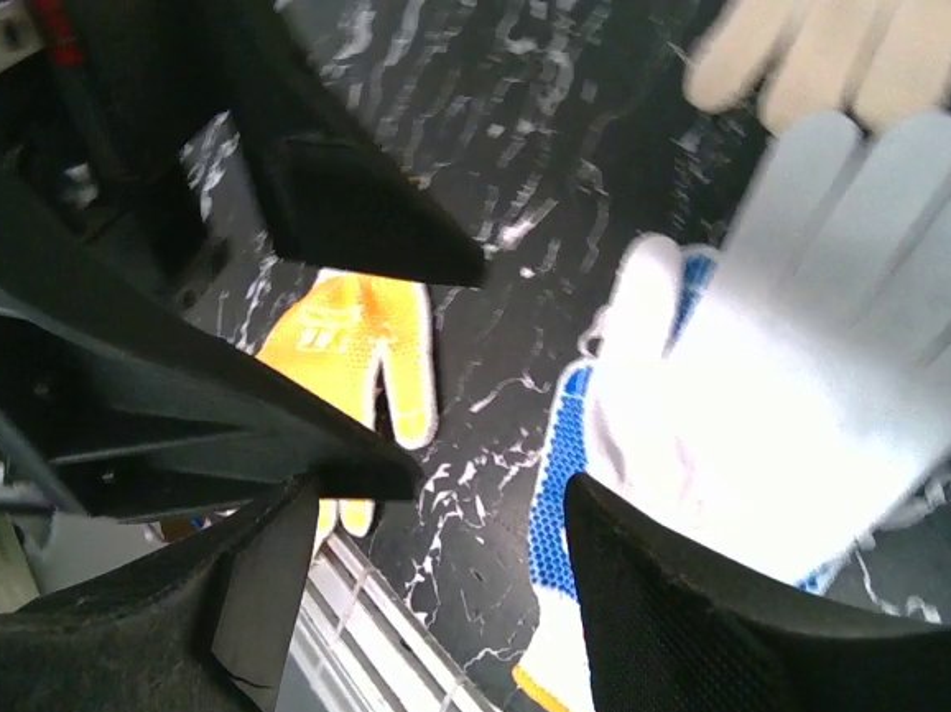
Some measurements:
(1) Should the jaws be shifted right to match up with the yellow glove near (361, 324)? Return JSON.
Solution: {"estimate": false}
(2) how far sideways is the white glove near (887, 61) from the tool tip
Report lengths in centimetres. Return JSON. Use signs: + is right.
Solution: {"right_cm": 16.2}
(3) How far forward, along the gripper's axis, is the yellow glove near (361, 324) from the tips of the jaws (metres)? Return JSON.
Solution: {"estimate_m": 0.210}
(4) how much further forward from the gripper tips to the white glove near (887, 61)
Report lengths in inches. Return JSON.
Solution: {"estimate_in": 6.5}
